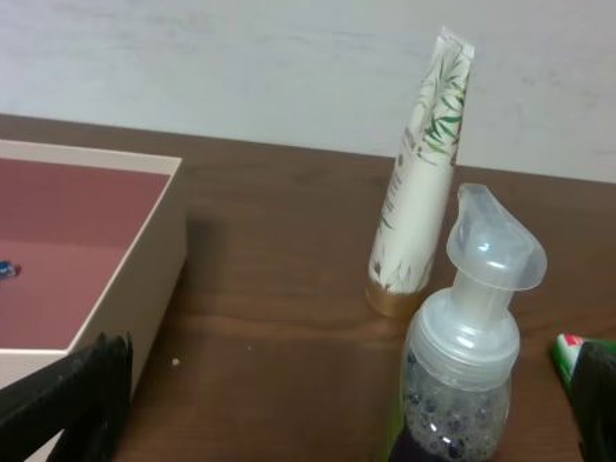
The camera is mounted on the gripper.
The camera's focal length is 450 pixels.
how big is the white leaf-printed tube lengthwise
(Unit: mm) No need to be exact. Answer: 208 mm
To grasp the white leaf-printed tube, what opening width is needed? (Unit: mm) No need to be exact. Answer: 40 mm
How far is the white leaf-printed tube from where the picture was taken? (Unit: mm) No need to be exact. Answer: 289 mm
